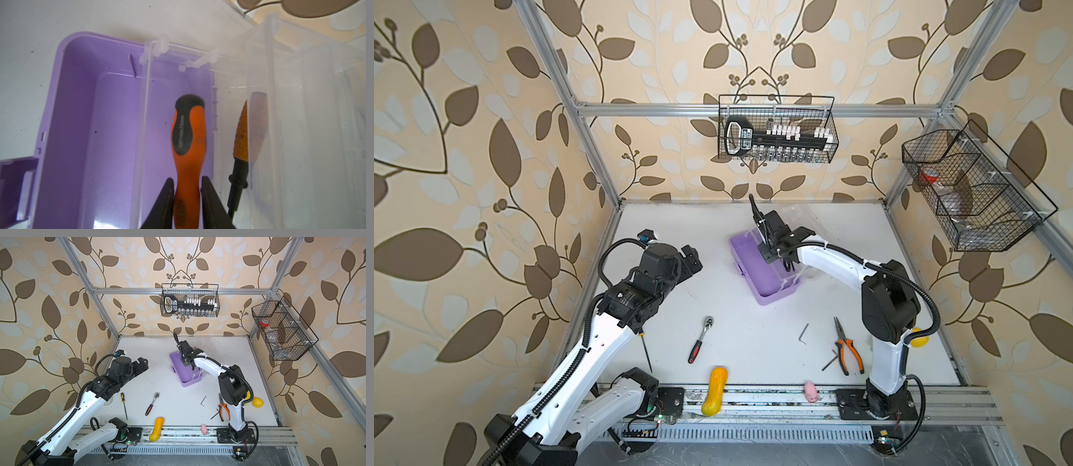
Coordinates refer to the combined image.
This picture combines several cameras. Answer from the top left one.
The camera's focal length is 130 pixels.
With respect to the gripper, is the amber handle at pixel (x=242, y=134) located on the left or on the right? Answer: right
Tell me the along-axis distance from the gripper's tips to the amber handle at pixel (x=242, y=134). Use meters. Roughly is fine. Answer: around 0.04 m
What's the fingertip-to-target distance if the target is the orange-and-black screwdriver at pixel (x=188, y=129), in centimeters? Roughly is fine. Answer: around 4 cm
